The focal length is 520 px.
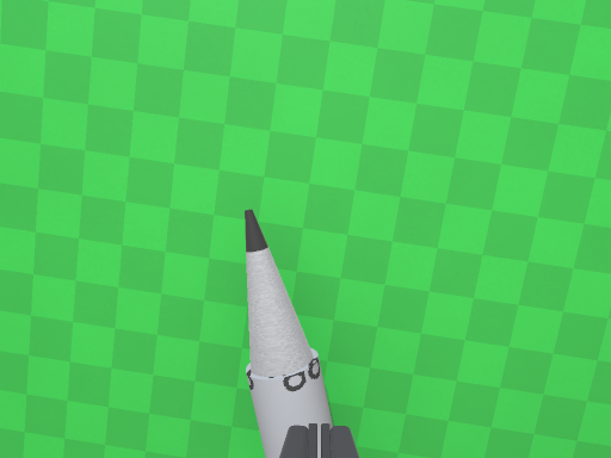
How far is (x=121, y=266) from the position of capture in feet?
0.402

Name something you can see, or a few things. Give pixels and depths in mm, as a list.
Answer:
- marker (278, 352): 109 mm

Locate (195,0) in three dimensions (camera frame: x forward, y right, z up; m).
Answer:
(0.112, -0.024, 0.050)

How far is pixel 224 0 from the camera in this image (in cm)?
11.2

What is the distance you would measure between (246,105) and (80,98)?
0.038 meters

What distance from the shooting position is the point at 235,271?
122mm

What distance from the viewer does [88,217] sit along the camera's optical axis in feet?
0.397

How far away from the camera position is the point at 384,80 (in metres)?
0.113

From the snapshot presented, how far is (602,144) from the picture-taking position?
113mm

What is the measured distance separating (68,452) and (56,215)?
6.1cm

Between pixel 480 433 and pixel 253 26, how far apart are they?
10.9 centimetres

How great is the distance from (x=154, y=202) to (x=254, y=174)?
24 mm

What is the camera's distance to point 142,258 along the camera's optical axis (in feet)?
0.400

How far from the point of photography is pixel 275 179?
0.118 meters

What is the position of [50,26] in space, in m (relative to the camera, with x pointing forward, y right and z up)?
(0.114, -0.056, 0.045)
